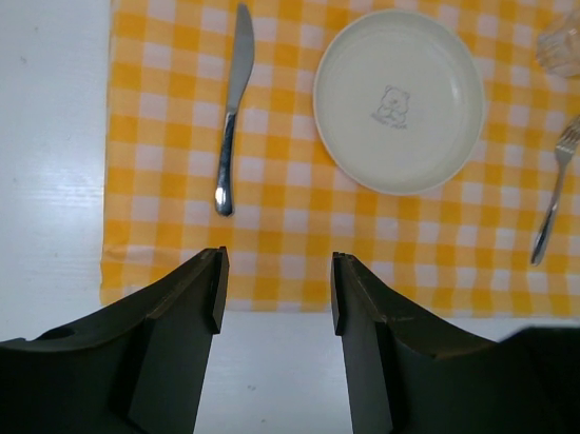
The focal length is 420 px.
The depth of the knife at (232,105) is 0.428 m.
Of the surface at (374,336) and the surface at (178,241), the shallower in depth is the surface at (374,336).
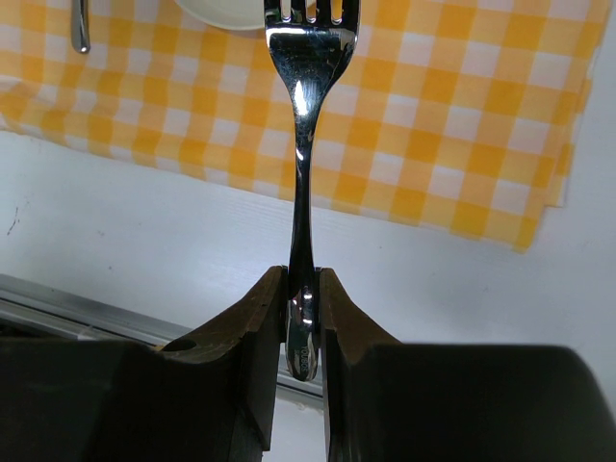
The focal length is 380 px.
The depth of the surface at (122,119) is 0.372 m.
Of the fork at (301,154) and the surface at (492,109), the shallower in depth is the fork at (301,154).
